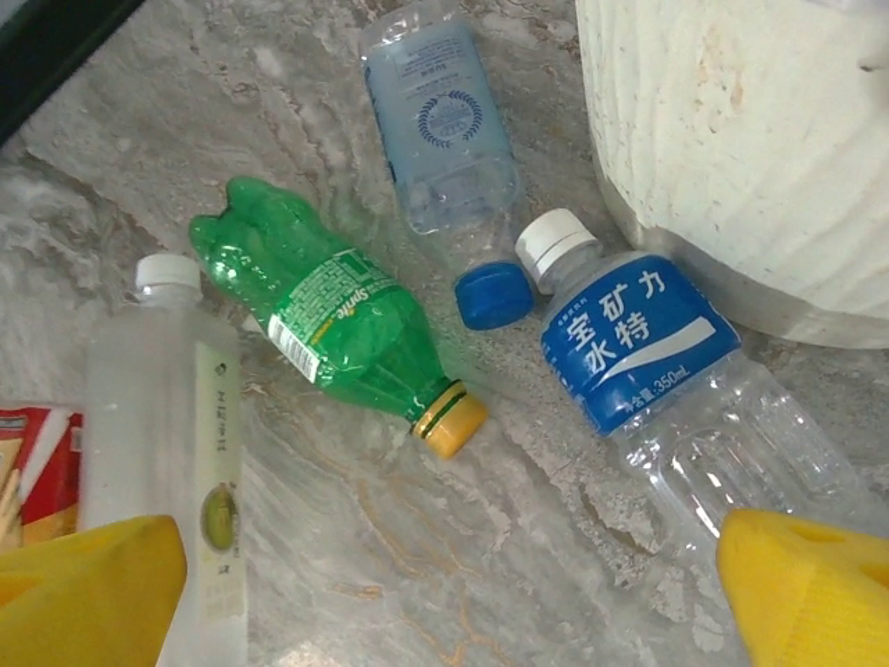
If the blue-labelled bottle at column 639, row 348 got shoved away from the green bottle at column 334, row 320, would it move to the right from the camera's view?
yes
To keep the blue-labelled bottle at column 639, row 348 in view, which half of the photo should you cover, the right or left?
left
